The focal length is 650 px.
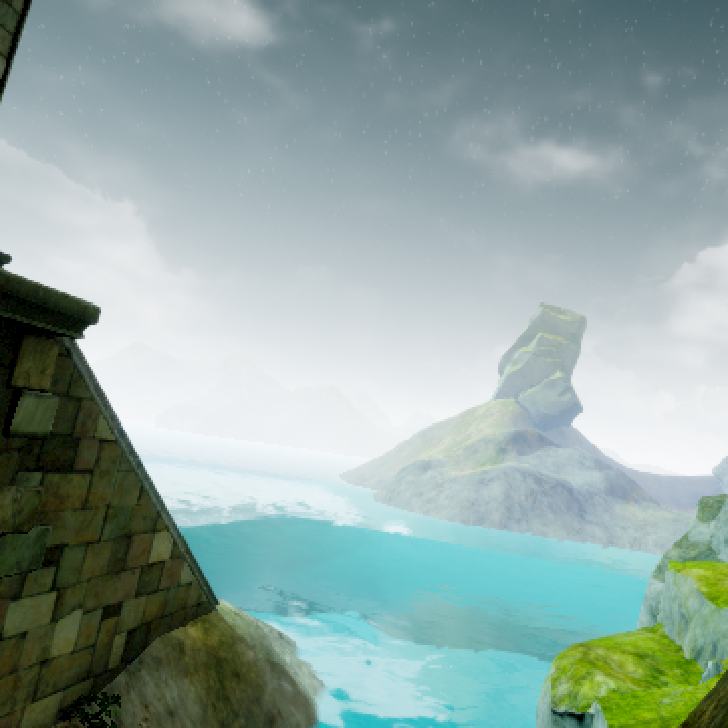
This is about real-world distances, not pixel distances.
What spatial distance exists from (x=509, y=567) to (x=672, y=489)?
132ft

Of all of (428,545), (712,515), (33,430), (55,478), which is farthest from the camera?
(428,545)

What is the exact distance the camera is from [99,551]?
303 inches

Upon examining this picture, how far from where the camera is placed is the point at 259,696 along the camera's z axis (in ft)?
31.6

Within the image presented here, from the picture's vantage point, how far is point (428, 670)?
14278mm

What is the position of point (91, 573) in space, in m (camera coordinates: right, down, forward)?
(-2.87, 2.26, 7.64)

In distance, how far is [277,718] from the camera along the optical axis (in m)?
9.66

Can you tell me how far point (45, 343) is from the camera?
6436 millimetres

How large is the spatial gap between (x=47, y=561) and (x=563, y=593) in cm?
3540

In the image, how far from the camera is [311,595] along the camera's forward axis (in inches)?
1557

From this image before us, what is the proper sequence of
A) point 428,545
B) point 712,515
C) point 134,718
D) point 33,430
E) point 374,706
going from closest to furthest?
point 33,430 < point 134,718 < point 712,515 < point 374,706 < point 428,545

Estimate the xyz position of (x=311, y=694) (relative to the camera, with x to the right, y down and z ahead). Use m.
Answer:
(-0.75, 5.38, 11.06)

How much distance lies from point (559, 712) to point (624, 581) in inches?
1488

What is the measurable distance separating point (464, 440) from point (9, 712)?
64.8 m

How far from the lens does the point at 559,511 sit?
46.3 metres

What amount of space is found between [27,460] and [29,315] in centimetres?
151

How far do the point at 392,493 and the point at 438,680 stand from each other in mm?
40244

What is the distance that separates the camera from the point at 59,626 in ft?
23.9

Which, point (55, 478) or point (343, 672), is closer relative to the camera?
point (55, 478)

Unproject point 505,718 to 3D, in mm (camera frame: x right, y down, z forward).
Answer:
(2677, 6487, 11915)

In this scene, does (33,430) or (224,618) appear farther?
(224,618)

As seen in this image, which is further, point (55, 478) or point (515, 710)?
point (515, 710)

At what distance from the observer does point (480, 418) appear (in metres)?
73.5
